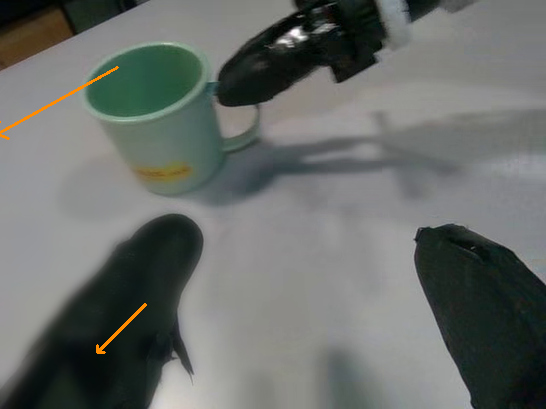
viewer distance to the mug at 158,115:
22 cm
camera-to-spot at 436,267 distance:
9 cm
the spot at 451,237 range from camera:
9 cm
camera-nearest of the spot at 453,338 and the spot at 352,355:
The spot at 453,338
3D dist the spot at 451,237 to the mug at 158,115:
19 cm
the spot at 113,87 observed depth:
25 cm
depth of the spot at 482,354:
7 cm
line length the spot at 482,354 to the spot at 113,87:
27 cm
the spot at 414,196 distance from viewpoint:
25 cm
